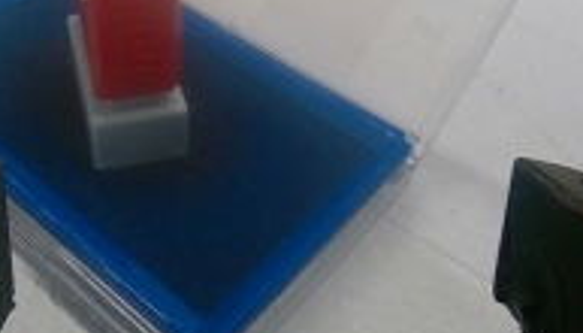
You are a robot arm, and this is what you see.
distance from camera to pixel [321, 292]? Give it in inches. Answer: 6 inches
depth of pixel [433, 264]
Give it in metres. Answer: 0.18 metres
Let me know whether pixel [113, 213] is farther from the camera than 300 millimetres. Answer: no
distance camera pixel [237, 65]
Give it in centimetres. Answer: 19 centimetres
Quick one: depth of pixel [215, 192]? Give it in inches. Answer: 6 inches
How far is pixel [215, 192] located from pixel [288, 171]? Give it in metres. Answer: 0.02 metres
